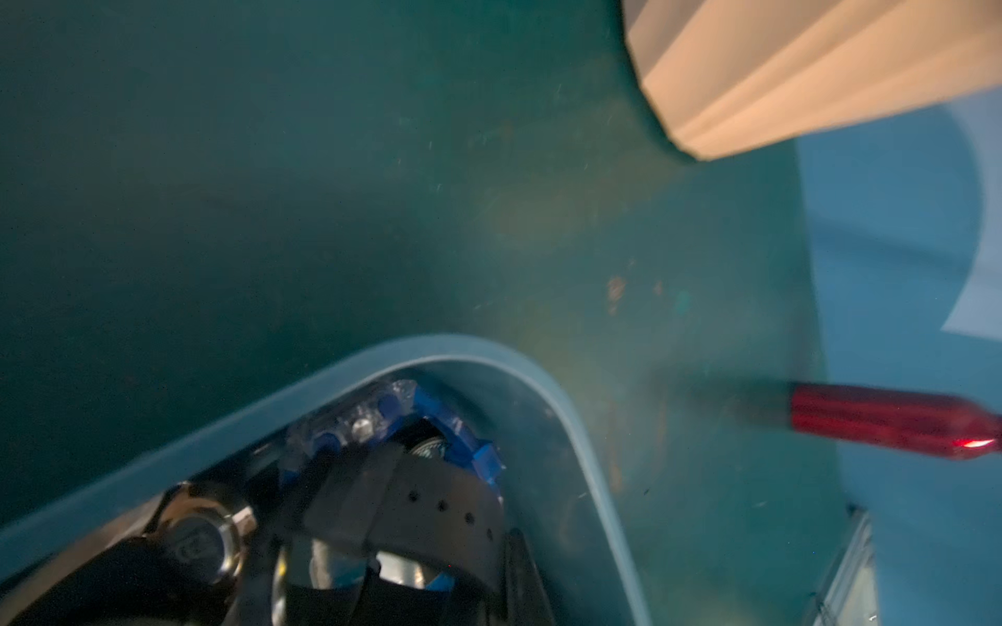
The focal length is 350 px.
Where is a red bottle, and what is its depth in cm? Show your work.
Pixel: (836, 420)
Edges: (892, 447), (902, 391)
Size in the image = √((902 − 892)² + (447 − 391)²) = 57 px
Physical size ≈ 4.8 cm
Depth = focal length × physical size / size in the image = 350 × 4.8 / 57 = 29.5 cm
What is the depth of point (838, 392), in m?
0.331
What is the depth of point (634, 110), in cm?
20.6
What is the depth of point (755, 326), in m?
0.294
